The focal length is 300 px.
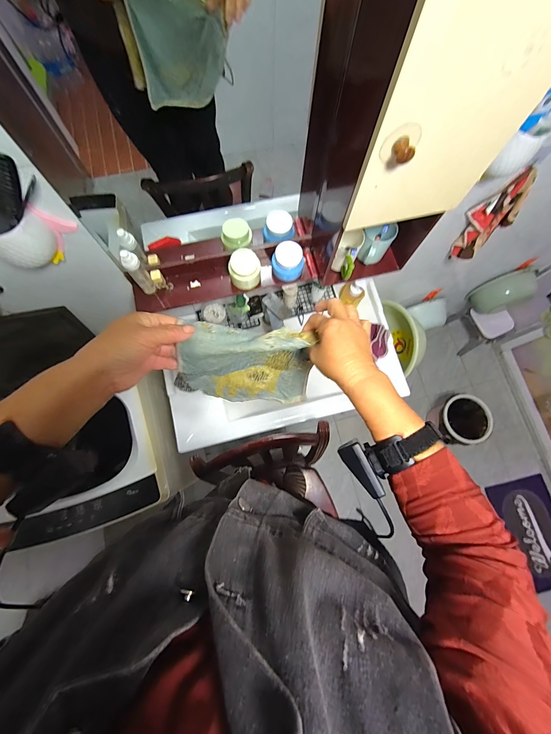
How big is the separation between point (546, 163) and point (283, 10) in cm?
160.8

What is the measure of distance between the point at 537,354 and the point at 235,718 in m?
2.21

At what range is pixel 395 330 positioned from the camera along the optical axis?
1459 millimetres

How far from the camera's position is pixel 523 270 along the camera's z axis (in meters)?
1.51

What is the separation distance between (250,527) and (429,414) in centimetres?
186.5

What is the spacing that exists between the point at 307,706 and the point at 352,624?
0.195ft

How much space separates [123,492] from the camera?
0.94 m

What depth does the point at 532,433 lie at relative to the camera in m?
1.81

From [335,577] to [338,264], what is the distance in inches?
28.82

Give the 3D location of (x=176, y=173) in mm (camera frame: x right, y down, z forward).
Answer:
(-419, -814, 1275)

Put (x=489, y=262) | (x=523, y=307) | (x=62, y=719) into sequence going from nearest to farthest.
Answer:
(x=62, y=719), (x=489, y=262), (x=523, y=307)

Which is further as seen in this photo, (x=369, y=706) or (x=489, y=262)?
(x=489, y=262)

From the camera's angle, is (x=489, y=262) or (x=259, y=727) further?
(x=489, y=262)

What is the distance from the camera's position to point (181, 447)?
100.2cm

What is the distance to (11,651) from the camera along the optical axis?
19.8 centimetres

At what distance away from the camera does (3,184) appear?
47.8cm

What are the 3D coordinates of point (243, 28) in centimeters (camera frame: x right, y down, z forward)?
(-18.0, -193.6, 172.9)

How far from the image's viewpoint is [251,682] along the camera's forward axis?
0.15 metres

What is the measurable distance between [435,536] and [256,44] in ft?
8.66

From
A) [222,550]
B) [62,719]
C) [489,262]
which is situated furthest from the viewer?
[489,262]

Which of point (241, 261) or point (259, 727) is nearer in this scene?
point (259, 727)

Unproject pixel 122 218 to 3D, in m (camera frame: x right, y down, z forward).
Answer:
(-0.604, -0.585, 1.194)

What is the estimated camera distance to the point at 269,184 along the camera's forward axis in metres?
2.19
